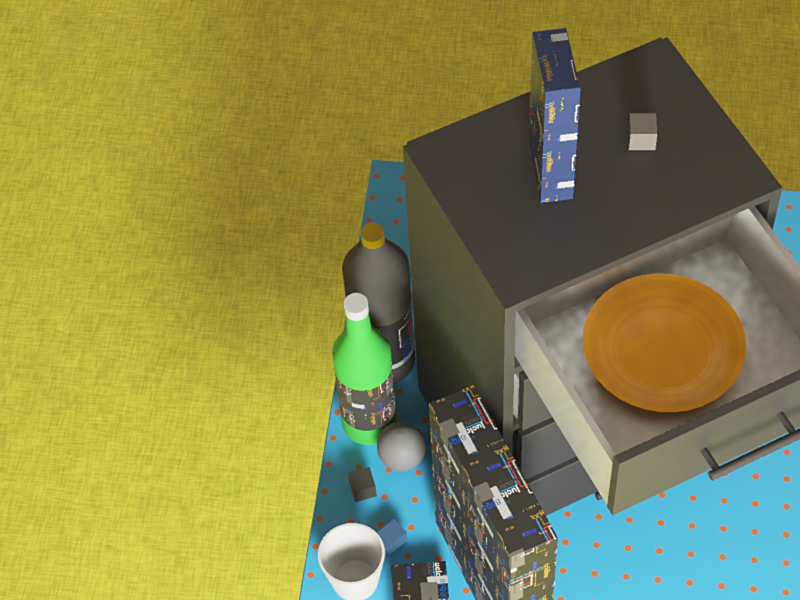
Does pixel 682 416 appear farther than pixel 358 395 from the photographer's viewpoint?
No

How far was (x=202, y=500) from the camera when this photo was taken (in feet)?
10.162

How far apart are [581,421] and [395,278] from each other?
48.6 cm

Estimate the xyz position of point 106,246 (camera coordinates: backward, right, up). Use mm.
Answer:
(-3400, -561, 102)

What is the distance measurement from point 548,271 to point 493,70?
1.726m

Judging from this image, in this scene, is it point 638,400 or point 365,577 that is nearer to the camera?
point 638,400

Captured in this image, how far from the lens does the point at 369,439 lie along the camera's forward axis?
2.432 meters

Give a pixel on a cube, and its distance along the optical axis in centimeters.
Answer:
(362,484), 237.9 centimeters

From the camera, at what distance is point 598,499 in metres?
2.303

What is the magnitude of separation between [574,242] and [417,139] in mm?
226

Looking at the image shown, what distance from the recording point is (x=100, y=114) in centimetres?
357.7

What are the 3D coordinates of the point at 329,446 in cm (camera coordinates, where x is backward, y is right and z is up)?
(-244.7, -9.7, -20.2)

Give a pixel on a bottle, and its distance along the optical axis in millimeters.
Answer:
[384,292], 2300 millimeters

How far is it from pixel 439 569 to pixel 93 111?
1.611 m

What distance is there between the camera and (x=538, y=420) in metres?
2.123

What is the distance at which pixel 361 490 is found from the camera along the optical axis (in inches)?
93.50

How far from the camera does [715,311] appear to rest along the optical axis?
2.029 m

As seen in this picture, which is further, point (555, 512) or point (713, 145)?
point (555, 512)

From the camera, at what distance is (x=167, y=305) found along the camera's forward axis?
10.895ft
